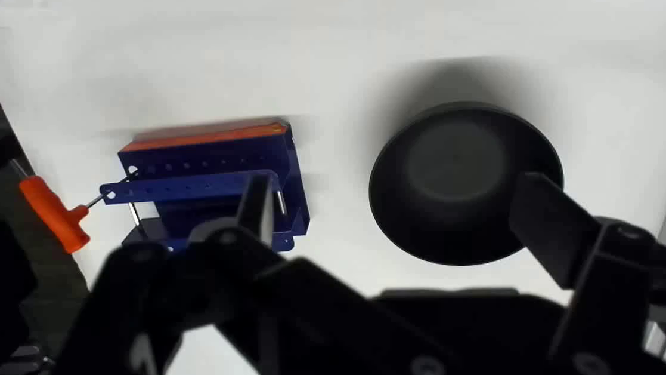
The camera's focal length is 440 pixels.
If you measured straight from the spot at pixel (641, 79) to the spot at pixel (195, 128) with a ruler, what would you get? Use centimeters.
44 cm
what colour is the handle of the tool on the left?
orange
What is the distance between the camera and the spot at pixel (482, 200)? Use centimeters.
46 cm
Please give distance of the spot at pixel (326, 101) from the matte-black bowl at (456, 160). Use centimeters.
15 cm
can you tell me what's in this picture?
a wrist camera view of a white surface with a black bowl and a blue rack-like object with holes, an orange-handled tool at the left, and dark gripper parts in front.
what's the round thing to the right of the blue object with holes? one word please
bowl
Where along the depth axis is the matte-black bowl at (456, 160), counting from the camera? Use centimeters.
45 cm
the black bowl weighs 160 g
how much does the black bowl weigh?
160 g
